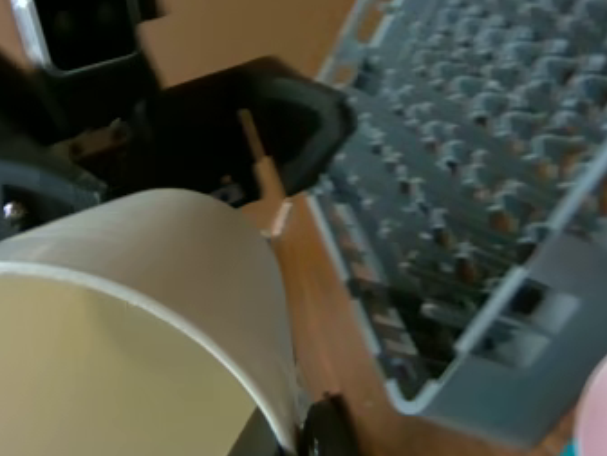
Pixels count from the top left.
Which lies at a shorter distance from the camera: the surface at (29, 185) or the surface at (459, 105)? surface at (29, 185)
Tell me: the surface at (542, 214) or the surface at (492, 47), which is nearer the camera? surface at (542, 214)
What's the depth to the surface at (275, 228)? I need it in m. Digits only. 0.996
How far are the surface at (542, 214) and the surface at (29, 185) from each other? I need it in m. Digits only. 0.397
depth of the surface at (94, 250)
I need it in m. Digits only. 0.081
